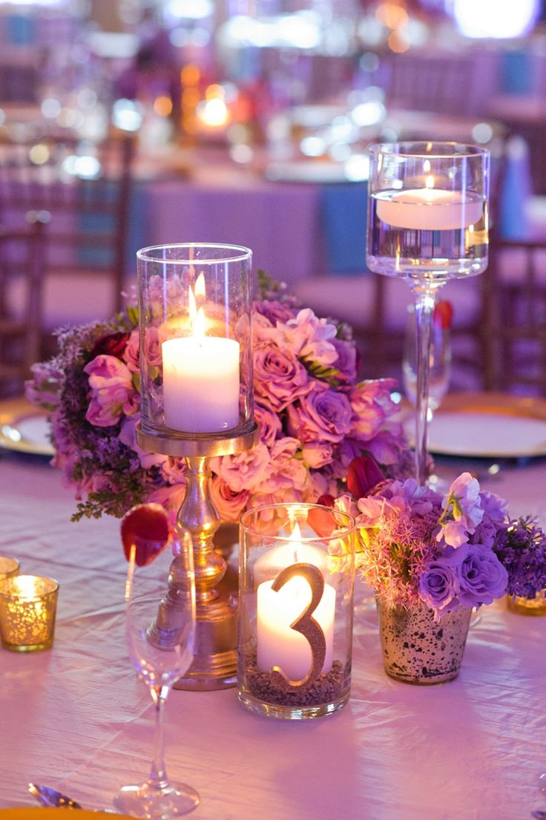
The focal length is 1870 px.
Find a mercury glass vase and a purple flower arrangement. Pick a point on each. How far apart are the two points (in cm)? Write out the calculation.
Mercury glass vase: at (422, 643), depth ~ 177.8 cm
Purple flower arrangement: at (285, 416), depth ~ 187.6 cm
Gap across the image ~ 25.1 cm
Depth gap = 187.6 - 177.8 = 9.8 cm
Straight-line distance = sqrt(gap across the image**2 + depth gap**2) = sqrt(25.1**2 + 9.8**2) = 26.9 cm
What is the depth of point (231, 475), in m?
1.823
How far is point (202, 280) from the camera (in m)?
1.728
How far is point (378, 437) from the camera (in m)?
1.937
